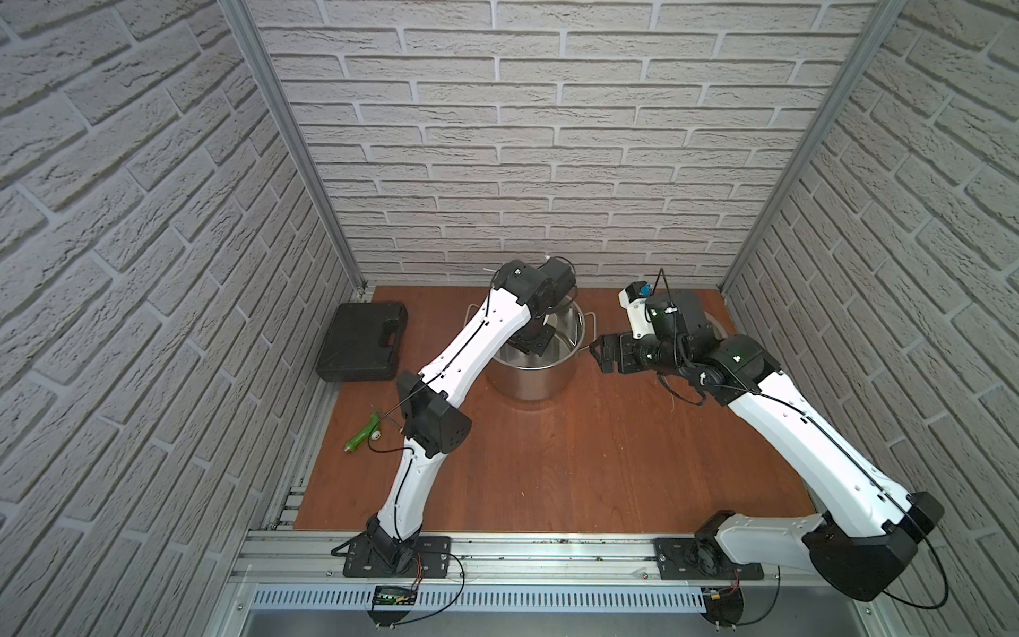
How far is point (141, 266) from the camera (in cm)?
54.3
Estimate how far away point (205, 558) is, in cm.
67.2
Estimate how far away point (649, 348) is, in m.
0.593
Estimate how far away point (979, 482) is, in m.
0.568
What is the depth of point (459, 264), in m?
1.206
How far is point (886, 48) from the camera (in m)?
0.723
